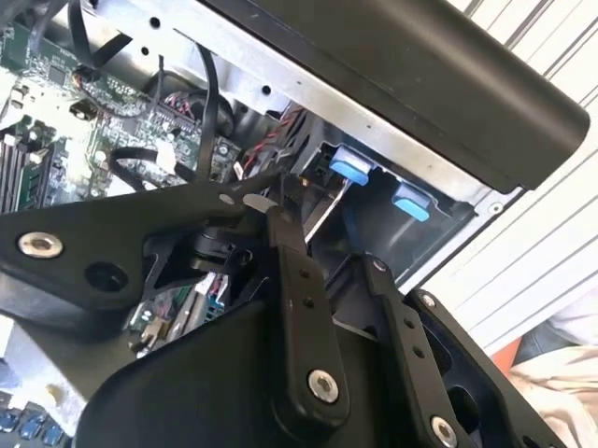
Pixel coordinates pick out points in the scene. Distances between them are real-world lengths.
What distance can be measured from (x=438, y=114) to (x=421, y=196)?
4.3 cm

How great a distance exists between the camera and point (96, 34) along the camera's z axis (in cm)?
26.2

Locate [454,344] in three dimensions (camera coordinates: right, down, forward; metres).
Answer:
(0.043, 0.033, 0.101)

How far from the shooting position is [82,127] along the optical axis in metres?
0.291

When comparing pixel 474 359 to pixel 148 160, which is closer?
pixel 474 359

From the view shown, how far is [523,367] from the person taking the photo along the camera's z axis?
0.677m

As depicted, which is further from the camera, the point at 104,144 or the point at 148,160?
the point at 104,144

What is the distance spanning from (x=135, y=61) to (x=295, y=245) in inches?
9.50

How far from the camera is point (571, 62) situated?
0.267 m

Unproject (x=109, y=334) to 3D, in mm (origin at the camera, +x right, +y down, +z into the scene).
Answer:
(-35, 21, 68)

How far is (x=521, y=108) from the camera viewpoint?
0.404 ft

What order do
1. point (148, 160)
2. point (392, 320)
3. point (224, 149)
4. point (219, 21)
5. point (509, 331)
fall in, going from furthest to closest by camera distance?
point (509, 331) > point (224, 149) > point (148, 160) > point (219, 21) > point (392, 320)

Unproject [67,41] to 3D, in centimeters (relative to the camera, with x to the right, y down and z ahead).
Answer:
(-16.7, -13.2, 26.4)

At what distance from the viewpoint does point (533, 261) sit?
37.1cm

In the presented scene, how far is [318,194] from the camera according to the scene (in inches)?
6.40

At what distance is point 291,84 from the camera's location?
0.121m

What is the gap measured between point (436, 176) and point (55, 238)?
4.74 inches

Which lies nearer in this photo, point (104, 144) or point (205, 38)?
point (205, 38)

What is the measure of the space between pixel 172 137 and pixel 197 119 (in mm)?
28

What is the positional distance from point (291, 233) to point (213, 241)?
2.3 centimetres

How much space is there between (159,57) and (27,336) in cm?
23.7

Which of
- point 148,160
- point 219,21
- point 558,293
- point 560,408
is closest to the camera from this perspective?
point 219,21

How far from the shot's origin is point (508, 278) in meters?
0.385
